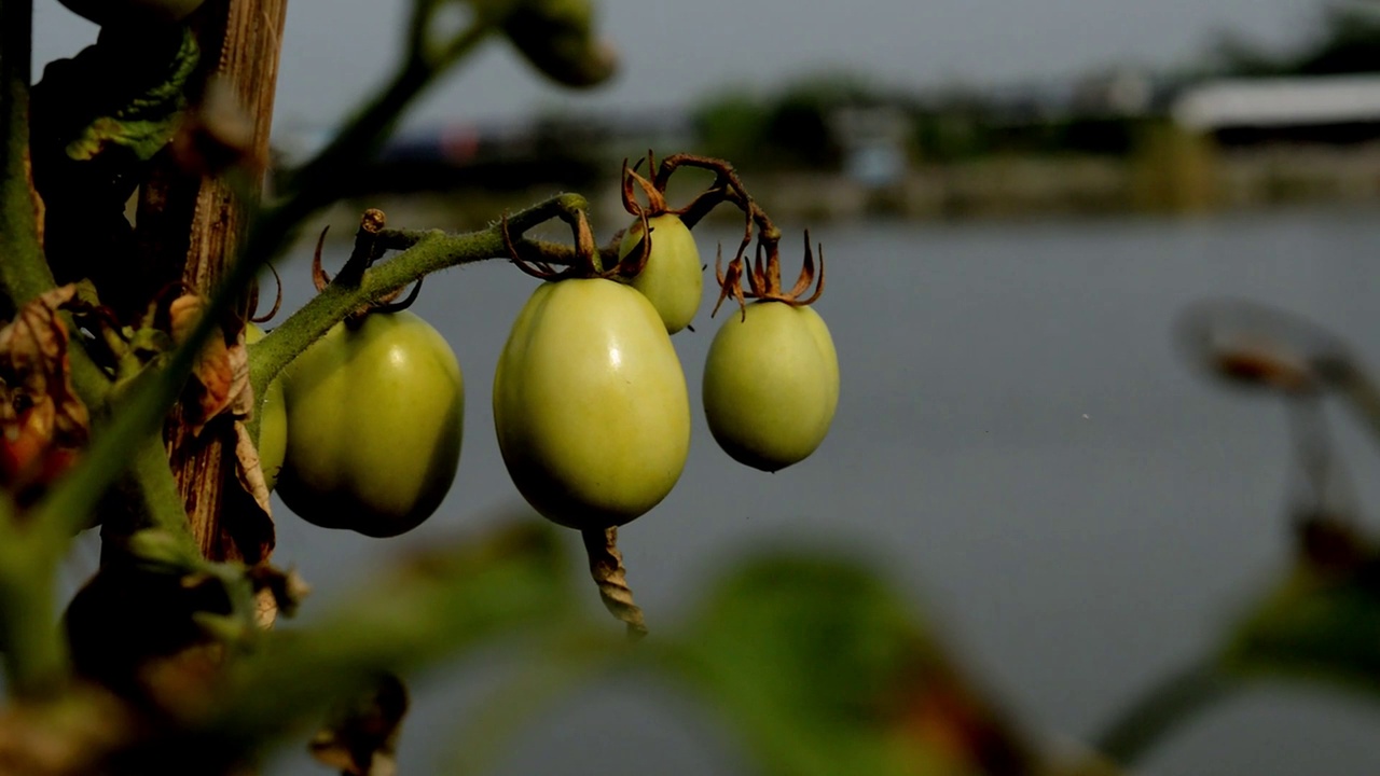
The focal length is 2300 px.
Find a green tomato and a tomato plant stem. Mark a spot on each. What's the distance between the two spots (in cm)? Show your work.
Green tomato: pixel (591, 403), depth ~ 55.5 cm
Tomato plant stem: pixel (394, 279), depth ~ 52.1 cm
Difference in the image plane ~ 5.2 cm
Depth difference = 55.5 - 52.1 = 3.4 cm
Distance = sqrt(difference in the image plane**2 + depth difference**2) = sqrt(5.2**2 + 3.4**2) = 6.2 cm
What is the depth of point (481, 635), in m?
0.272
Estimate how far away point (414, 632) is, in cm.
27.0
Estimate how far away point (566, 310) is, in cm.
55.0
